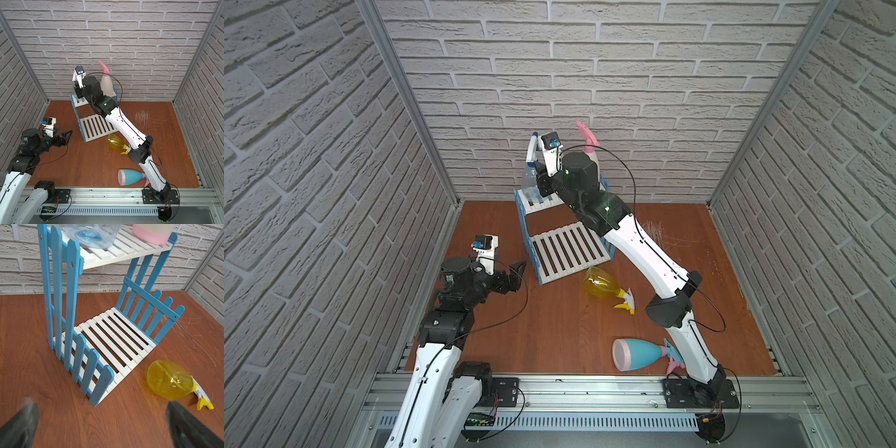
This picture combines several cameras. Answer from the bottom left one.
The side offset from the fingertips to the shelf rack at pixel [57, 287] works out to 8 cm to the left.
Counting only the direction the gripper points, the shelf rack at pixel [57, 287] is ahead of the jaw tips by 17 cm.
